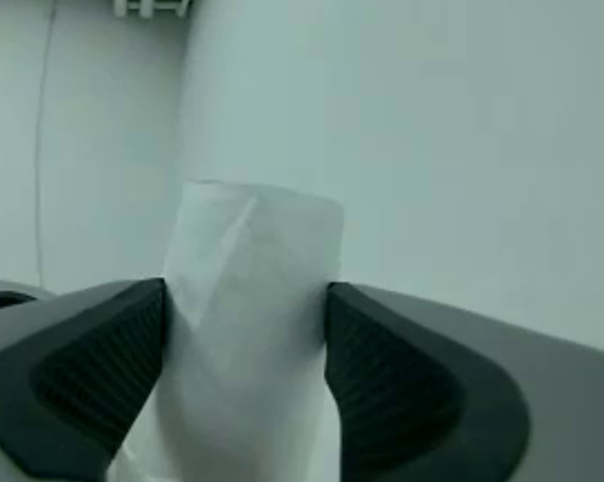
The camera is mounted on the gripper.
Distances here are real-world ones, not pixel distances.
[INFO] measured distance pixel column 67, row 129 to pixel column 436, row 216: 2028 millimeters
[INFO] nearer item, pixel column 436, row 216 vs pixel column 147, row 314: Pixel column 147, row 314
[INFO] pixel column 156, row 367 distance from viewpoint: 104 millimeters
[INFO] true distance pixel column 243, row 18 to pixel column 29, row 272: 1716 millimeters
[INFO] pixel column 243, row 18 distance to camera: 736 millimeters
